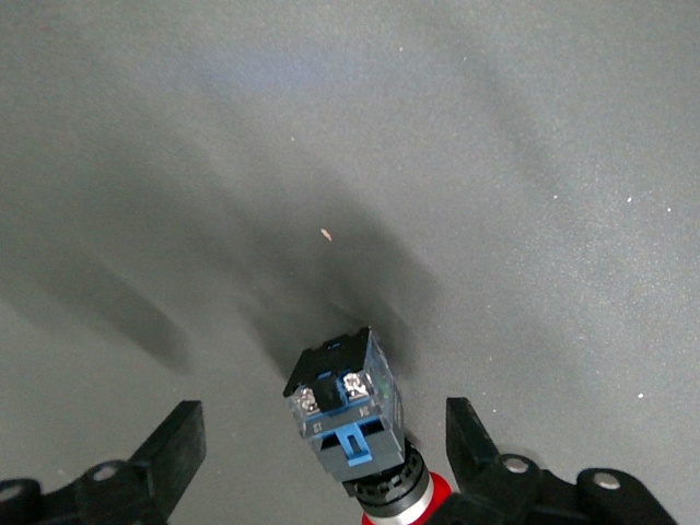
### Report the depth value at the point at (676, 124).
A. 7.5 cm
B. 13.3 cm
B

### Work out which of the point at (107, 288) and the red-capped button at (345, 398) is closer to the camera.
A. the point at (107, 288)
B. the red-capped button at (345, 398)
B

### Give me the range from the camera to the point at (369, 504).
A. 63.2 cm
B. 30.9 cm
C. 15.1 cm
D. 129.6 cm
C

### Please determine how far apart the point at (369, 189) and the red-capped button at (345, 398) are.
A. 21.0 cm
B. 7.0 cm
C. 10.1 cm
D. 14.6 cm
B

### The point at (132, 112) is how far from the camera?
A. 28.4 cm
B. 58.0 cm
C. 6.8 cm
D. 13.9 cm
D

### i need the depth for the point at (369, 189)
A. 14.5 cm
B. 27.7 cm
A

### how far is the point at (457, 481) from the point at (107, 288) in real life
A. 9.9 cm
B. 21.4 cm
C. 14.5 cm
C

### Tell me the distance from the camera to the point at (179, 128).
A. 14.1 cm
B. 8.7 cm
A

